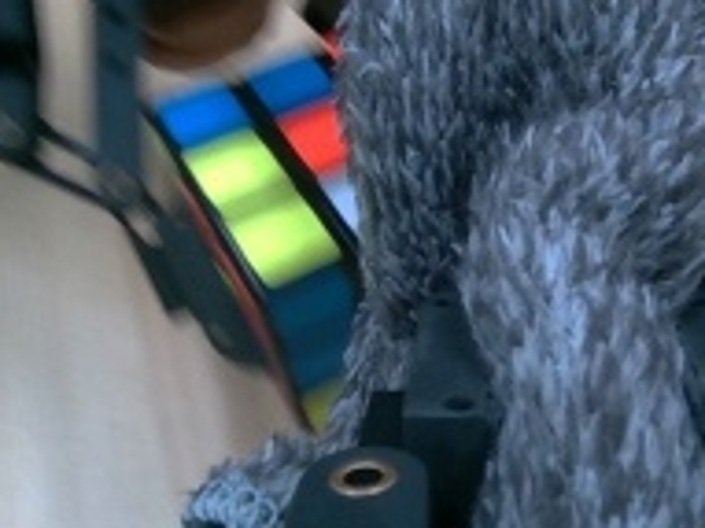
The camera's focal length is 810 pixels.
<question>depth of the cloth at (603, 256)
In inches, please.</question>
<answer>The distance between the lens and the cloth at (603, 256) is 3.1 inches.</answer>
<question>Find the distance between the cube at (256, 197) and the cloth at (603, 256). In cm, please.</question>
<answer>The cloth at (603, 256) lies at a distance from the cube at (256, 197) of about 8.7 centimeters.</answer>
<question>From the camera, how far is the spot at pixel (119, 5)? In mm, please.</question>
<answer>The spot at pixel (119, 5) sits 168 millimeters from the camera.</answer>
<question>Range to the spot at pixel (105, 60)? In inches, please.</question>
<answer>In camera coordinates, the spot at pixel (105, 60) has a depth of 6.6 inches.</answer>
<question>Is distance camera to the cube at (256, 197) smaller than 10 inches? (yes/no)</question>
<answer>Yes.</answer>
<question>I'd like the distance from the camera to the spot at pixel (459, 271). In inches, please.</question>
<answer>In this image, the depth of the spot at pixel (459, 271) is roughly 3.6 inches.</answer>
